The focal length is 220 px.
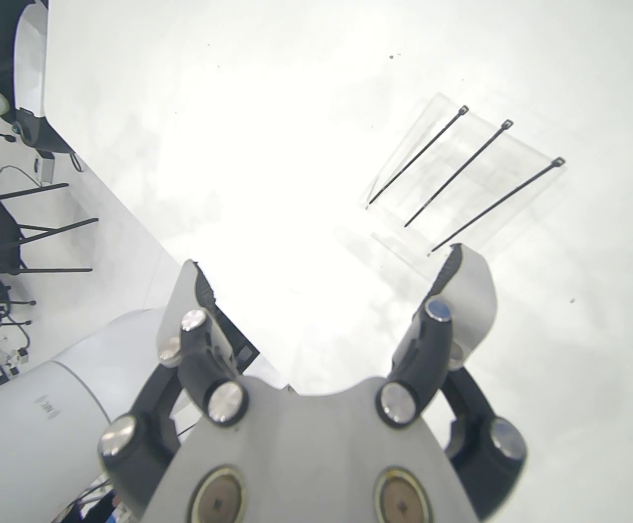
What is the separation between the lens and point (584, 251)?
15.9 cm

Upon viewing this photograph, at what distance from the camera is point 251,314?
0.309 m

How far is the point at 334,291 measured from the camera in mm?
249

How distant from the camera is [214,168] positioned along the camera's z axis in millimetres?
293

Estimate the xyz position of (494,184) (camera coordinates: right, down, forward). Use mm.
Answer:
(127, -47, 173)

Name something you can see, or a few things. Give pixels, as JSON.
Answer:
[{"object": "clear acrylic stand", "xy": [437, 165]}]

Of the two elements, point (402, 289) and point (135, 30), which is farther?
point (135, 30)

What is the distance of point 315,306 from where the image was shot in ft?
0.858

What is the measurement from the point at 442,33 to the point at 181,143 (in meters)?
0.325

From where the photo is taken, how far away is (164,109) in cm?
30.4

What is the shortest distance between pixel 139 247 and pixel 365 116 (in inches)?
84.88

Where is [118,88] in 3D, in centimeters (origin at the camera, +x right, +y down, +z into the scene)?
(-32.2, -23.5, 33.1)

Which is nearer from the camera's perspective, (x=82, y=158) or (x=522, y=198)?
(x=522, y=198)

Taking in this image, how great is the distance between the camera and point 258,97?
245mm

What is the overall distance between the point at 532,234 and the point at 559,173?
0.045 m

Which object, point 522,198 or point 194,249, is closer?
point 522,198

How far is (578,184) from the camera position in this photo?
0.153m

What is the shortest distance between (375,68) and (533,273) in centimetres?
21.5
